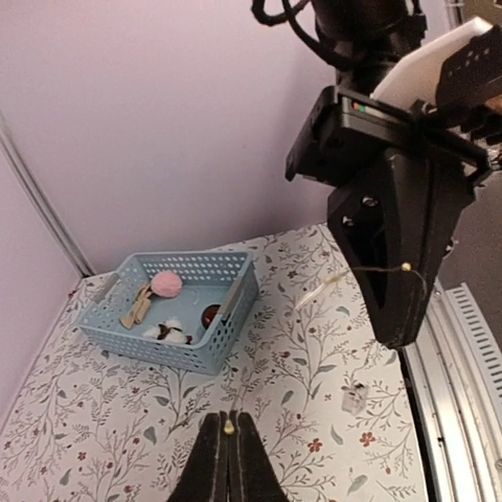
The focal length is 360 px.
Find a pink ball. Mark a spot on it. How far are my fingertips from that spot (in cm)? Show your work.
Where the fingertips would meet: at (227, 427), depth ≈ 9.4 cm
Pink ball: at (165, 282), depth ≈ 68.9 cm
Forward = object depth − fingertip depth = 68.9 − 9.4 = 59.5 cm
Right of the fingertips ≈ -12.0 cm
Down from the fingertips ≈ 1.9 cm
Straight-line distance = √(forward² + right² + down²) = √(59.5² + (-12.0)² + 1.9²) = 60.7 cm
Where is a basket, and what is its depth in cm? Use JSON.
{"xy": [217, 277], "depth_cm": 68.0}
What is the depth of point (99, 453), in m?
0.454
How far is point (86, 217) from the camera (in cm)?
87.0
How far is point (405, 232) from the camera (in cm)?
13.2
